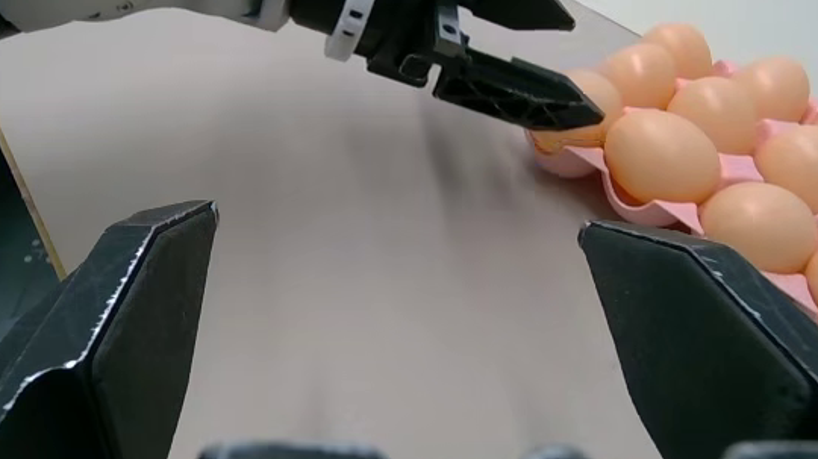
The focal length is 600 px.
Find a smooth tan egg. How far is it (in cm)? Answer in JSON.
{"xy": [659, 156], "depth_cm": 25.0}
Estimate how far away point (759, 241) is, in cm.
22.2
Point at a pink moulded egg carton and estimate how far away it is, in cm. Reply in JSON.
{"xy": [574, 161], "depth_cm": 28.0}
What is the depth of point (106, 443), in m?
0.06
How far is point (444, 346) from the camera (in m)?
0.23
